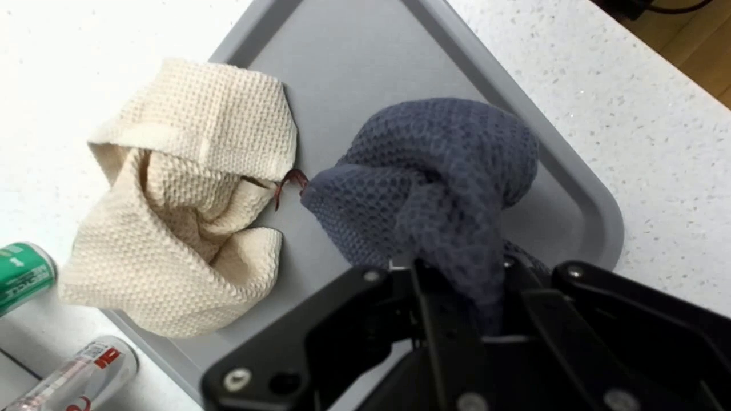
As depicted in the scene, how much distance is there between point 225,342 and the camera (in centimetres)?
40.4

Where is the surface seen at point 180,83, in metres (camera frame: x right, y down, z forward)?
(-0.127, -0.079, 0.281)

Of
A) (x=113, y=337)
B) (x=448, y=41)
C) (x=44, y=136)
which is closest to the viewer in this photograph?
(x=448, y=41)

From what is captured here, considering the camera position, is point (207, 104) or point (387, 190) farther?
point (207, 104)

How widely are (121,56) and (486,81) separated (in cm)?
28.6

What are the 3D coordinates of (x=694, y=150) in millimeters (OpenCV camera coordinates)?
(208, -32, 268)

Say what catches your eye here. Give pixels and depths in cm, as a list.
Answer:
- tray (365, 56): 29.1 cm
- cream cloth (171, 246): 26.1 cm

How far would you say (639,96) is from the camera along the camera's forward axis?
0.869 ft

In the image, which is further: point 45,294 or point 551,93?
point 45,294

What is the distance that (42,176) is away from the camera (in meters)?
0.392

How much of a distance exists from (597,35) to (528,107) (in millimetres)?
59

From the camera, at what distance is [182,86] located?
0.280 meters

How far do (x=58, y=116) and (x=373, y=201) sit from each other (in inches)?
13.80

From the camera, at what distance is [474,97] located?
0.935ft

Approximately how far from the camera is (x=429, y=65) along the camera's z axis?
28.5 cm

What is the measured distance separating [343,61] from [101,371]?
375 millimetres

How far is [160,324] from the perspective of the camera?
1.040ft

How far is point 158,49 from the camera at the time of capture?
1.070 feet
